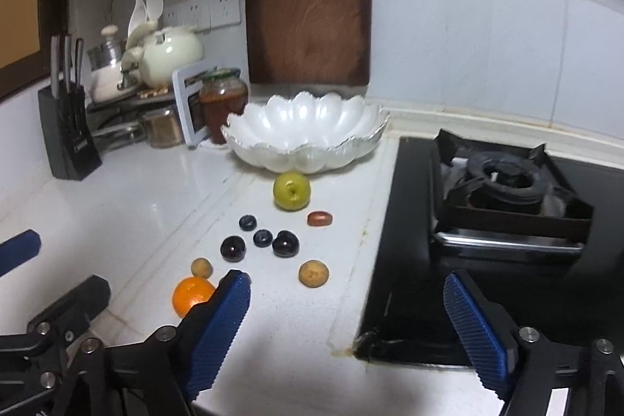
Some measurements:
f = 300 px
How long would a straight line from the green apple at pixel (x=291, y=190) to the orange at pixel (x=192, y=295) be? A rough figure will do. 18cm
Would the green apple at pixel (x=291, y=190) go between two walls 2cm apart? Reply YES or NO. NO
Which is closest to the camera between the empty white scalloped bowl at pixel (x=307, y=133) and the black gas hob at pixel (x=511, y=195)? the black gas hob
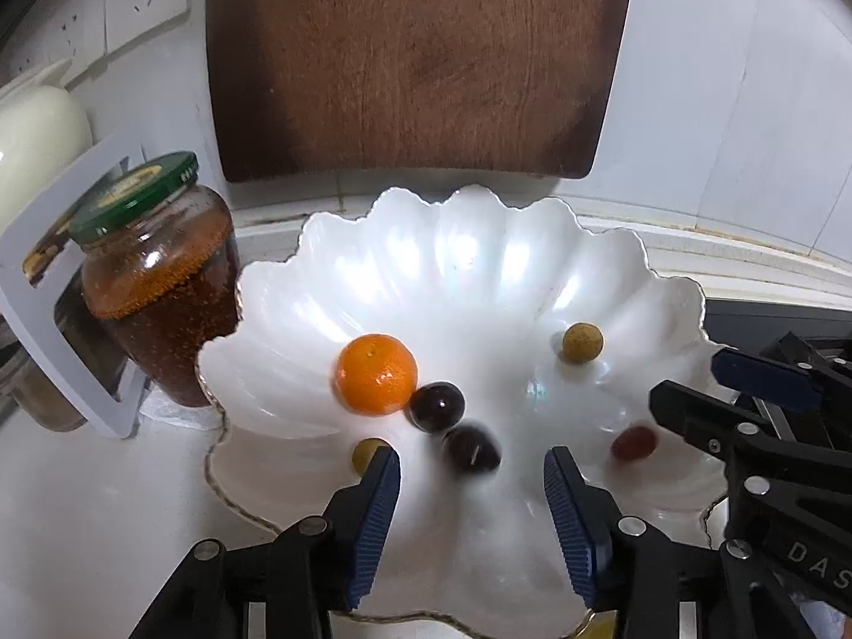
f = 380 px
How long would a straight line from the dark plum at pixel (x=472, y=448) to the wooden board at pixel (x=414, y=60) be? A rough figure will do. 22cm
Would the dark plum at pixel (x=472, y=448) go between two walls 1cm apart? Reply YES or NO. NO
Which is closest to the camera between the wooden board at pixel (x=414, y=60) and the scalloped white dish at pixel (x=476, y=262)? the wooden board
